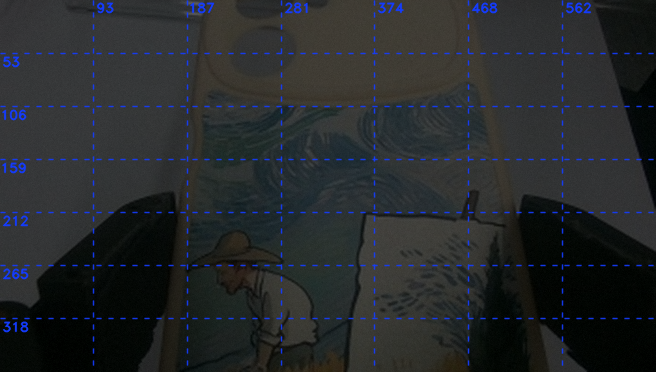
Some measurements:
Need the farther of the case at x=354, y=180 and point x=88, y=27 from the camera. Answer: point x=88, y=27
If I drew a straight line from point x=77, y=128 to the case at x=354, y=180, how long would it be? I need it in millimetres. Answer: 214
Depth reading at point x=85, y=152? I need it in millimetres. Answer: 224
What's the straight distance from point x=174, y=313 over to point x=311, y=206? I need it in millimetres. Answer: 32
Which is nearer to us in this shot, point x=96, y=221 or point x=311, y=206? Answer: point x=311, y=206
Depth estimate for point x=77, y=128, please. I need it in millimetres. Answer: 230
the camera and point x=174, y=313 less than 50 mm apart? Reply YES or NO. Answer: NO
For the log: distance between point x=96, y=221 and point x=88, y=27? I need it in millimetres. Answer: 145
